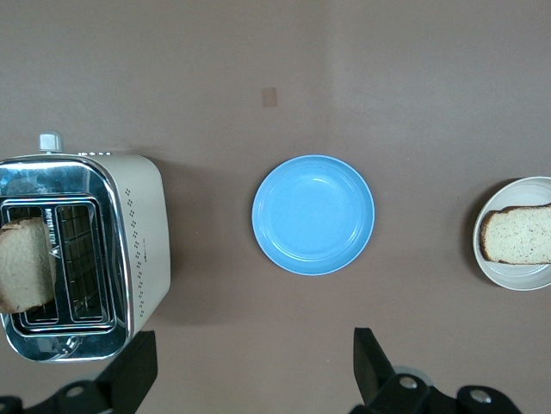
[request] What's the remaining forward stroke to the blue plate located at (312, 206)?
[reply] around 15.3 inches
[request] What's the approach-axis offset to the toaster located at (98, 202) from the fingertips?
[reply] around 8.1 inches
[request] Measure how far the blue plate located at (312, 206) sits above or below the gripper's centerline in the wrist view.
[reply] up 1.4 inches
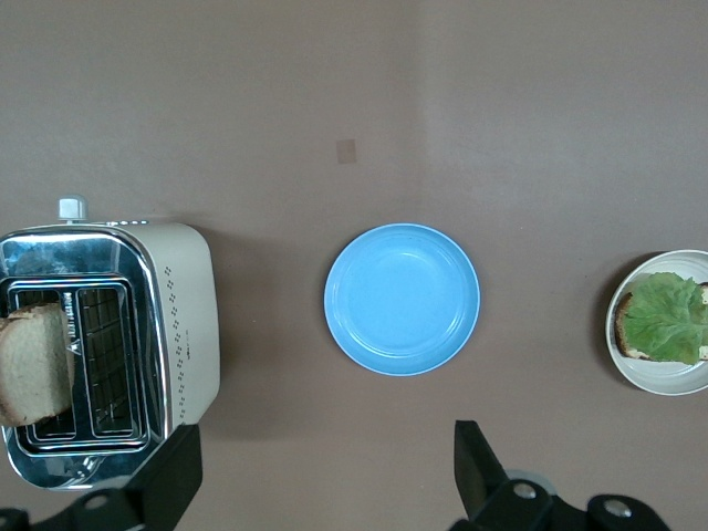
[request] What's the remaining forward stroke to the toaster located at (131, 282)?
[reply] around 8.3 inches
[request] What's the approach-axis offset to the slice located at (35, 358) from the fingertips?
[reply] around 7.8 inches
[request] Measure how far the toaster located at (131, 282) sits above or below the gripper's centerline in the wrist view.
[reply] up 1.3 inches
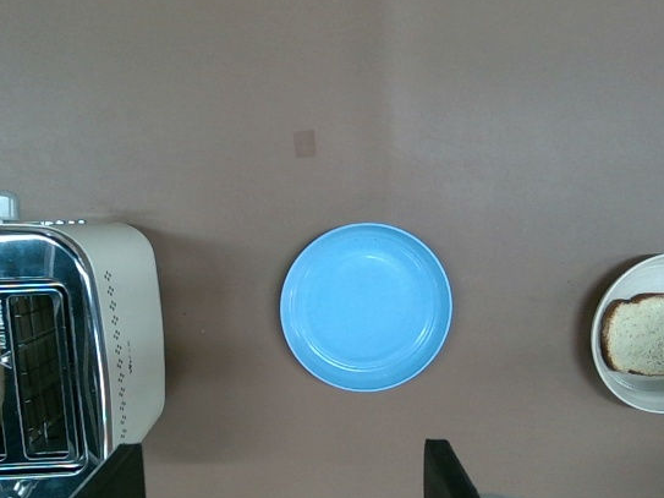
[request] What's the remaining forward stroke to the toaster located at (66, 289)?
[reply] around 8.4 inches
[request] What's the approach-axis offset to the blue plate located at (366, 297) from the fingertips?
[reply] around 15.6 inches
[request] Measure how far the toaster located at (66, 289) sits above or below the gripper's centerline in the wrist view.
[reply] up 1.2 inches
